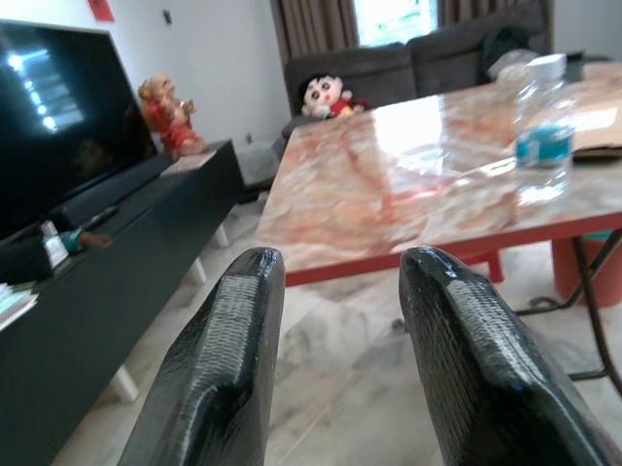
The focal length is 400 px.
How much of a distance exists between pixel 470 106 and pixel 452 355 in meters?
0.927

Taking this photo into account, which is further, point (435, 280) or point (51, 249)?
point (51, 249)

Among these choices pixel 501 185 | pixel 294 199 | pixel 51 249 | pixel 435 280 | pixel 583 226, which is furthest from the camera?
pixel 51 249

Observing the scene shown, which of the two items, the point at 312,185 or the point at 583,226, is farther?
the point at 312,185

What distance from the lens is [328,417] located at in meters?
1.076

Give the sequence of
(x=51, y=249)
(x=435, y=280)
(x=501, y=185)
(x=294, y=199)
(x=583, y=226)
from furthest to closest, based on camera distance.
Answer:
1. (x=51, y=249)
2. (x=294, y=199)
3. (x=501, y=185)
4. (x=583, y=226)
5. (x=435, y=280)

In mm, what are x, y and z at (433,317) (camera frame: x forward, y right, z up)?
(73, 22, -16)

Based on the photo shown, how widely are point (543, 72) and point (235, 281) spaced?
1.342 ft

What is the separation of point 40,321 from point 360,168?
77.6cm

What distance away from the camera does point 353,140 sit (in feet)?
2.739

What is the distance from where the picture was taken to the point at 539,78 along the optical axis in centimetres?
37.3

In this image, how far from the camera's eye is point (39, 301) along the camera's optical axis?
0.866 m

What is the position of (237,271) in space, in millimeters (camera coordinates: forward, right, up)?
(76, -15, -8)

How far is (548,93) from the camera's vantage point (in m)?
0.371

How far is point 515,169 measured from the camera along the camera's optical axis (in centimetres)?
47.6

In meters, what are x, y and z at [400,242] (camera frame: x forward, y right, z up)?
(0.383, 0.084, -0.010)

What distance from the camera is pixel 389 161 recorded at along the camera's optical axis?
633 millimetres

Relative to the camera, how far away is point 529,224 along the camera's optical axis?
35.4 centimetres

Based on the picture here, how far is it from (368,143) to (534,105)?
40.9 centimetres

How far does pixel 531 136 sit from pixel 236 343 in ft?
1.386

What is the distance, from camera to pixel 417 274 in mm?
86

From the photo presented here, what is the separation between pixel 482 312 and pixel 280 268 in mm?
47

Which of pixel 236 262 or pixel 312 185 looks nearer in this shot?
pixel 236 262
